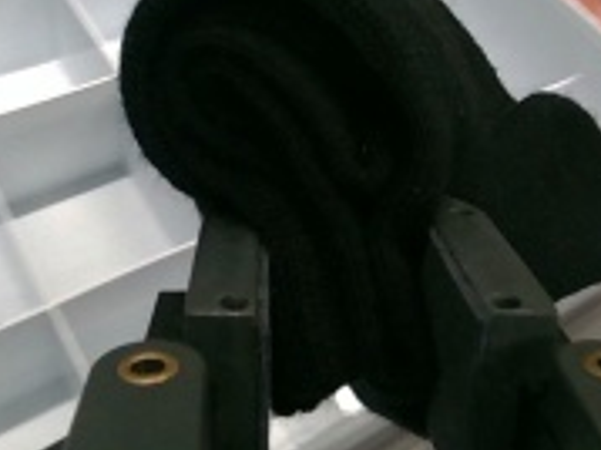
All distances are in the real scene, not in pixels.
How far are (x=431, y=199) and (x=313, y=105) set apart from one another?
19mm

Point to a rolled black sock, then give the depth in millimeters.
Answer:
(340,146), 88 millimeters

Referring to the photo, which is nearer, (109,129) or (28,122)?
(28,122)

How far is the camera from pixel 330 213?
8.9 centimetres

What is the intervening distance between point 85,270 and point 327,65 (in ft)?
0.71

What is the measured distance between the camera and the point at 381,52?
0.281ft

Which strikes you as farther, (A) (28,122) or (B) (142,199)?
(B) (142,199)

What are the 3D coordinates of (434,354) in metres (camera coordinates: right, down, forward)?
(0.016, 0.016, 0.089)

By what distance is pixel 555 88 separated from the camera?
1.090ft

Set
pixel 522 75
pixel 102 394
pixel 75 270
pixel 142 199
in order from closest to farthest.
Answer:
1. pixel 102 394
2. pixel 75 270
3. pixel 142 199
4. pixel 522 75

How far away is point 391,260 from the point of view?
0.09m

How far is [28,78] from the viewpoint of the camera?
12.86 inches

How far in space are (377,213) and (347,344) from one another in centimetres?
1.7

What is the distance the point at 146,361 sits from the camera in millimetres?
68

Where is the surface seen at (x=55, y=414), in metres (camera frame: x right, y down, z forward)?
(-0.085, 0.066, 0.249)

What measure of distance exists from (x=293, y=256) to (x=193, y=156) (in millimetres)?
18

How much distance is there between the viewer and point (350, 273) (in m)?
0.09

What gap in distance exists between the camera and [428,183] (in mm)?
89
